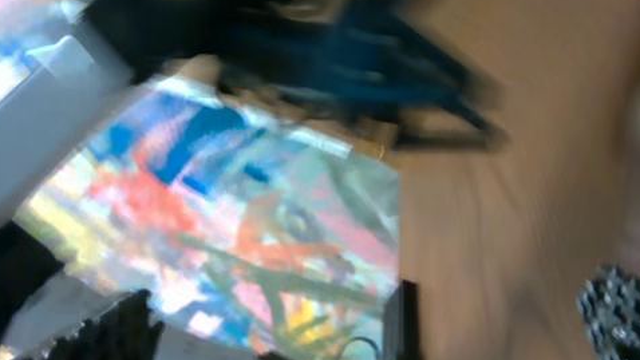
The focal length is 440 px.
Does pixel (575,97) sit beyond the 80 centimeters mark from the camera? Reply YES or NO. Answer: NO
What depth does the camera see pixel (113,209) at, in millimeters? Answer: Roughly 1136 millimeters.
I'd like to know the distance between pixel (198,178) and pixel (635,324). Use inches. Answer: They're about 40.0 inches apart.
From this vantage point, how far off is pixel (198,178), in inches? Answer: 40.6 inches.
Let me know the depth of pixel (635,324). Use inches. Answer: Around 2.8 inches.
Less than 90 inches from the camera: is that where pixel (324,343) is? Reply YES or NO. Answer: YES
